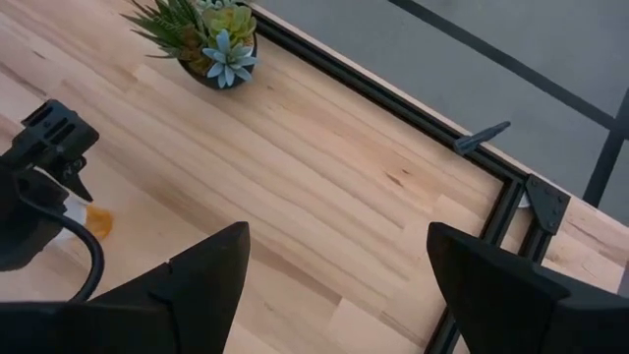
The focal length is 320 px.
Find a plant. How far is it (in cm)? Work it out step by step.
Location: (232, 58)
Endpoints: (217, 76), (242, 44)
Span in pixels = √((242 − 217)² + (76 − 44)²) = 41 px
True span ≈ 4.6 cm
Depth = focal length × true span / span in pixels = 320 × 4.6 / 41 = 35.9 cm
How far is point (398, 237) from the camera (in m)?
0.42
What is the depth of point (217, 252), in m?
0.08
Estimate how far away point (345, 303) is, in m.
0.39
